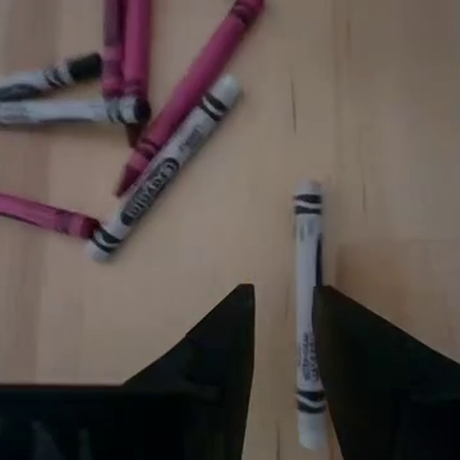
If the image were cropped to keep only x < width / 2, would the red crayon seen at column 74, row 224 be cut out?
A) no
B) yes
A

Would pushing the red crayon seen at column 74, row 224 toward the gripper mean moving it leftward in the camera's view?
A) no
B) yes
A

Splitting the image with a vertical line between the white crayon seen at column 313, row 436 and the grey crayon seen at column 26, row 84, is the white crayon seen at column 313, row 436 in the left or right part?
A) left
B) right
B

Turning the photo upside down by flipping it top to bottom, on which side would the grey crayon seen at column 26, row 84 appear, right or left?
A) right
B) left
B

